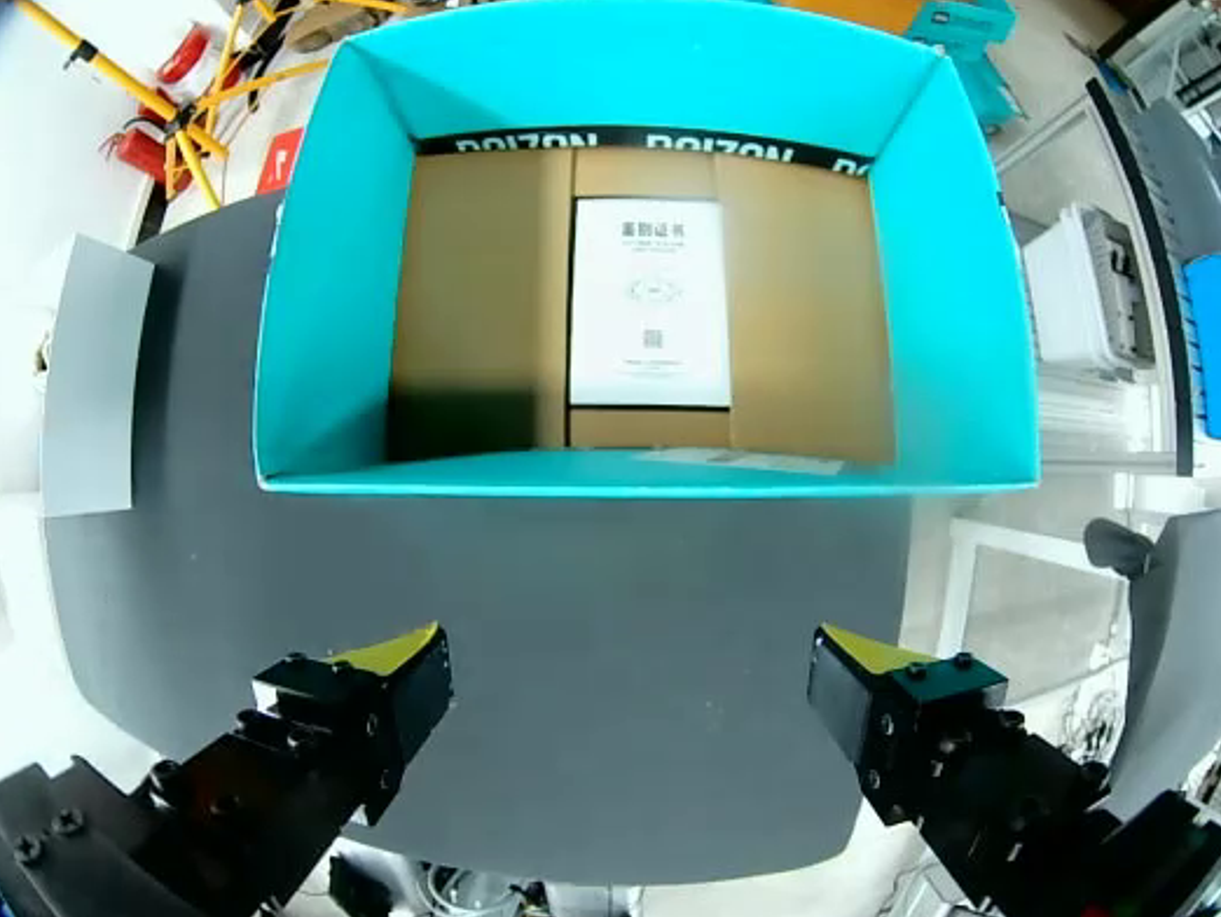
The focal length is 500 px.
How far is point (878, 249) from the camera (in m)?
0.347
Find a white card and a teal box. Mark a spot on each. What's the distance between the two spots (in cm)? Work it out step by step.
White card: pixel (649, 331), depth ~ 34.8 cm
Teal box: pixel (436, 85), depth ~ 25.5 cm
Gap in the image plane ~ 23.2 cm
Depth gap = 34.8 - 25.5 = 9.3 cm
Straight-line distance = sqrt(gap in the image plane**2 + depth gap**2) = sqrt(23.2**2 + 9.3**2) = 25.0 cm
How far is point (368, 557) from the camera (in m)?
0.347
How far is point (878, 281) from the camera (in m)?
0.348
